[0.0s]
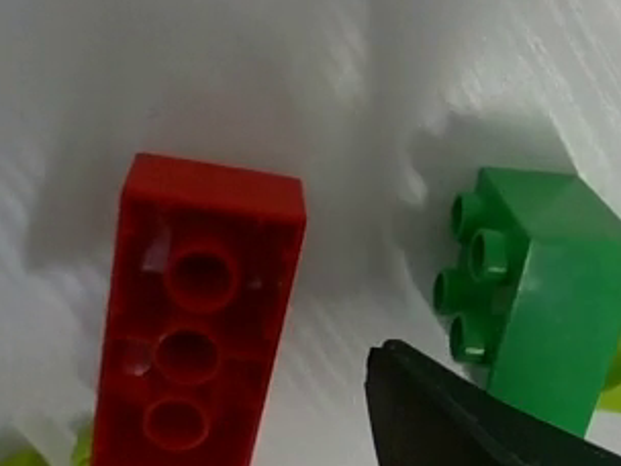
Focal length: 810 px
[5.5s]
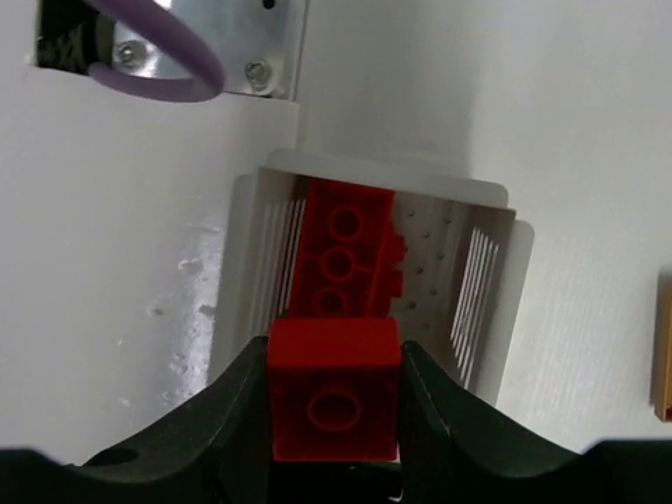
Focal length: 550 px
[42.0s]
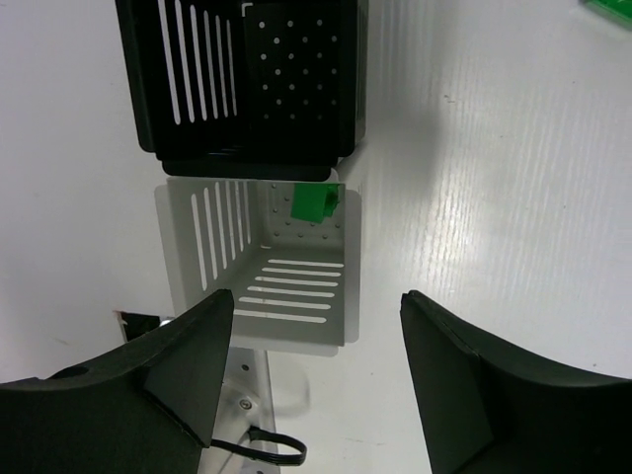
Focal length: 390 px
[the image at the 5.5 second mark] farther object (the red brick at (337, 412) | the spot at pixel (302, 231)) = The spot at pixel (302, 231)
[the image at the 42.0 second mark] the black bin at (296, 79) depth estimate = 23.1 centimeters
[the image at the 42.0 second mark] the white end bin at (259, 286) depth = 22.2 centimeters
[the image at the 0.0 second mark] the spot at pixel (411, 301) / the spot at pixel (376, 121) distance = 3.9 centimeters
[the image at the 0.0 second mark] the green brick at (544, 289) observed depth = 13.4 centimeters
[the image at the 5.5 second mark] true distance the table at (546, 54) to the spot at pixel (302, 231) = 13.4 centimeters
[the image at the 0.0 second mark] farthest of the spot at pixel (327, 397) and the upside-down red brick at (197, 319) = The spot at pixel (327, 397)
